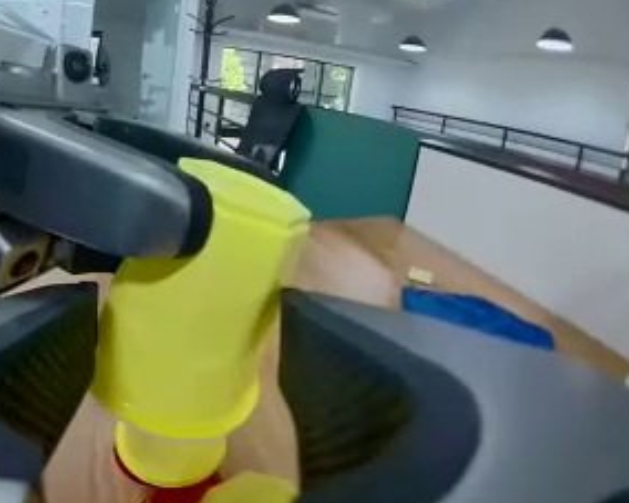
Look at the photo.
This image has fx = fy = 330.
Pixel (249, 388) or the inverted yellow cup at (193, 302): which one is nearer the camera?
The inverted yellow cup at (193, 302).

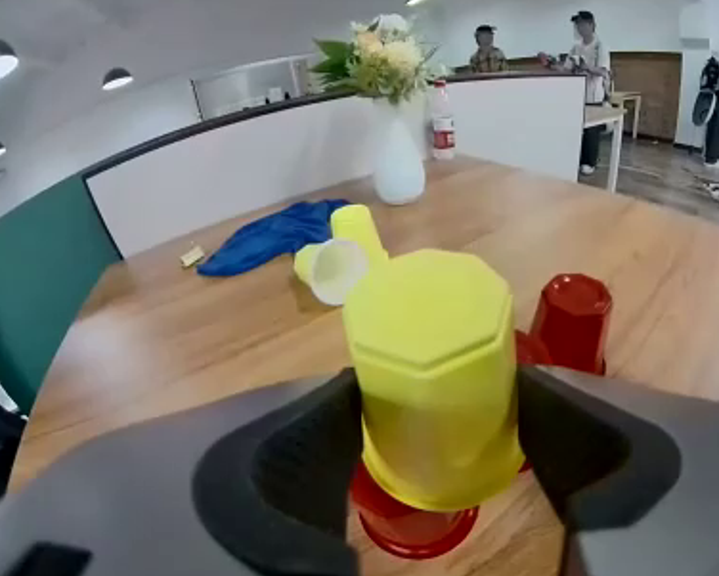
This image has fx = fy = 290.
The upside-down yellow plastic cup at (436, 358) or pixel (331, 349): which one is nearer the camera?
The upside-down yellow plastic cup at (436, 358).

